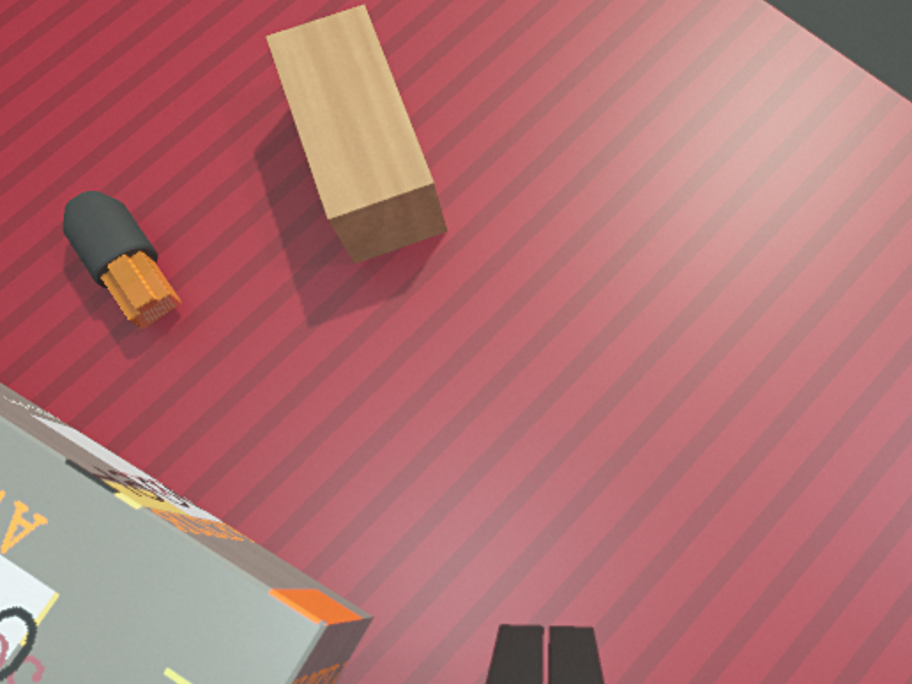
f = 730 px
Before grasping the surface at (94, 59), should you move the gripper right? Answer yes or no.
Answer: No.
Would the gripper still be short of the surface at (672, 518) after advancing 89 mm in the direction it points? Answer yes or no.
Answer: No.
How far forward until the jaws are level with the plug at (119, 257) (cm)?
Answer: About 6.7 cm.
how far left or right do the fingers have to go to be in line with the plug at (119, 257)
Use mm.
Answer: Left by 107 mm.
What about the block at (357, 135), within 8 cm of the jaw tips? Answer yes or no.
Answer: No.
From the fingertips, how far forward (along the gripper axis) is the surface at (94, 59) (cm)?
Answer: About 11.4 cm.
